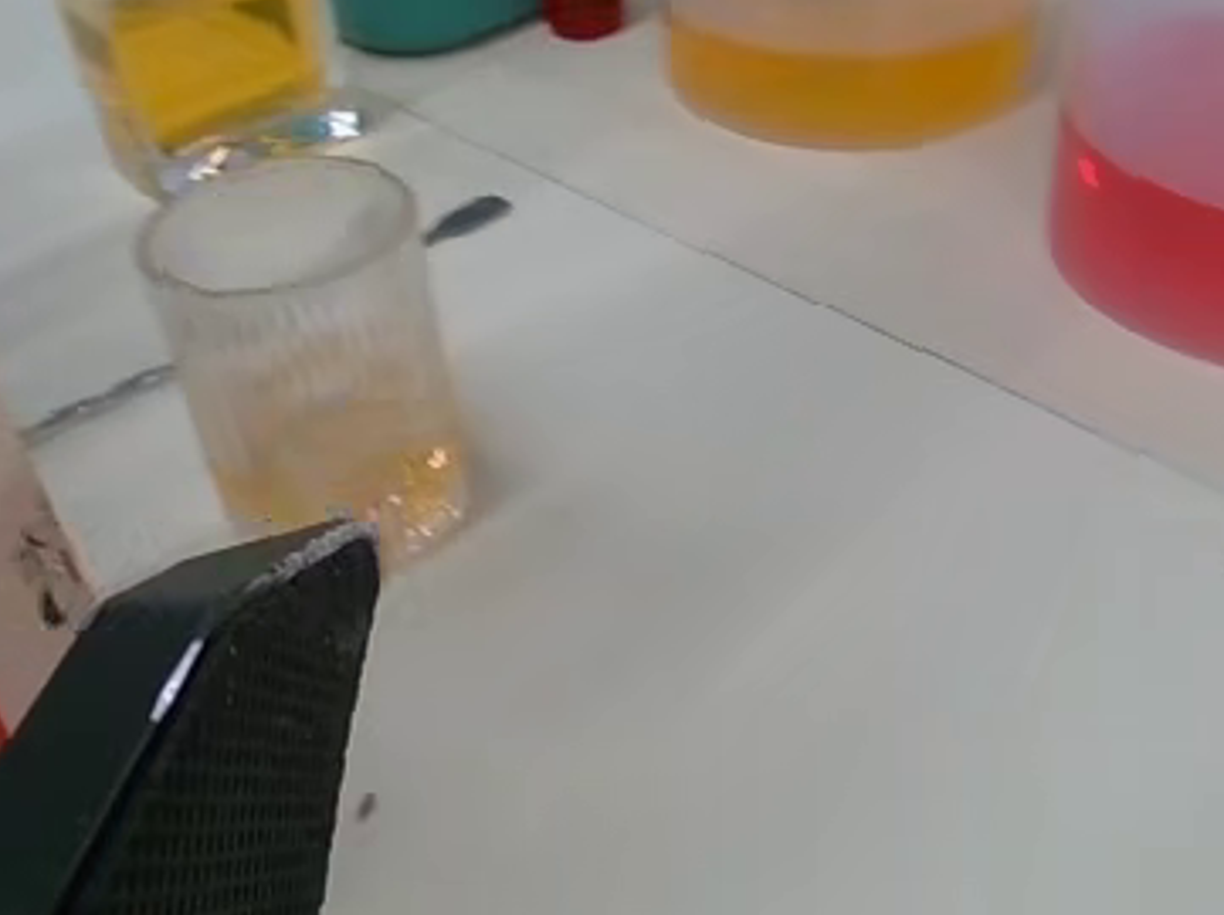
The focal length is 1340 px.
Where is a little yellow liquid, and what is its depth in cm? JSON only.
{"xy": [205, 52], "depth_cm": 50.6}
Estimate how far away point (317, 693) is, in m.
0.088
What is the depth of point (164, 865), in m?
0.065
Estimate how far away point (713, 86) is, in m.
0.553
